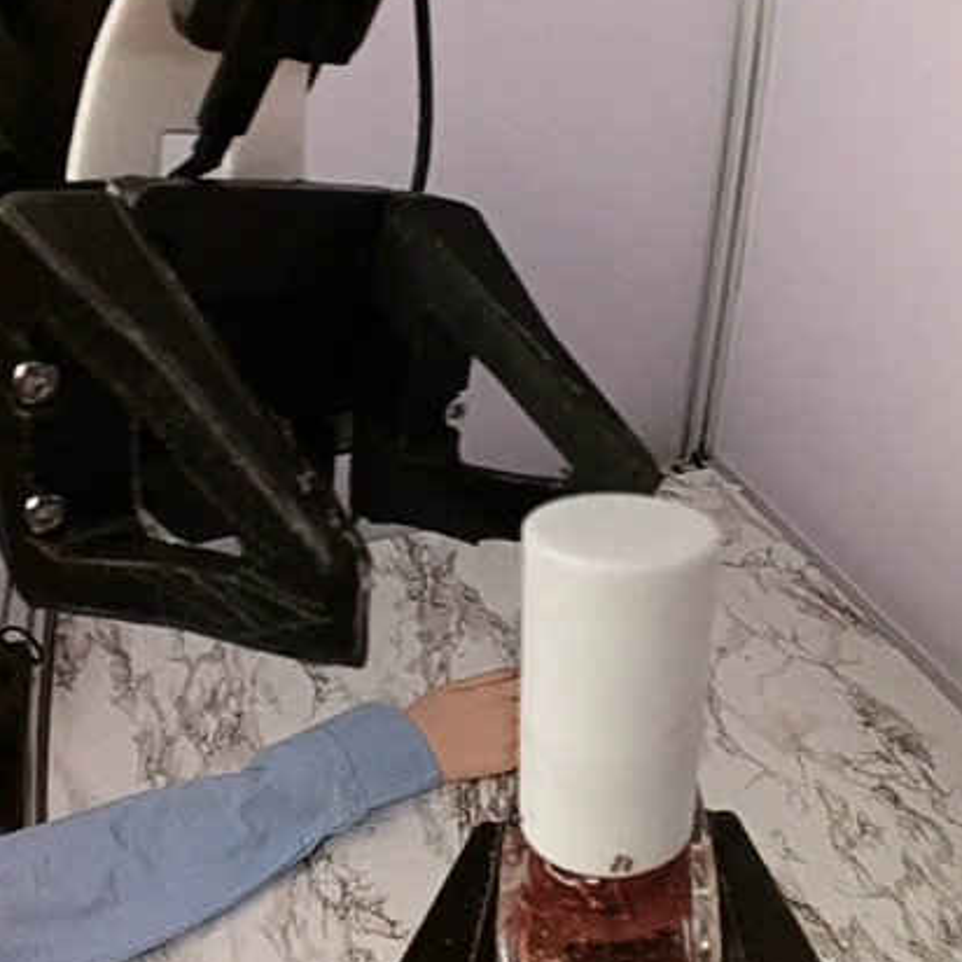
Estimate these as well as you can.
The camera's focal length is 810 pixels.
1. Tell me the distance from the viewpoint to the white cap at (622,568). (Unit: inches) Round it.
2 in
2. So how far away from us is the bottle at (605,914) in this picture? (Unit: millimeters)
64 mm
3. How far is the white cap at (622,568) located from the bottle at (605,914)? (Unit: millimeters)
34 mm
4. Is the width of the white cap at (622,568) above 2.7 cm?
No
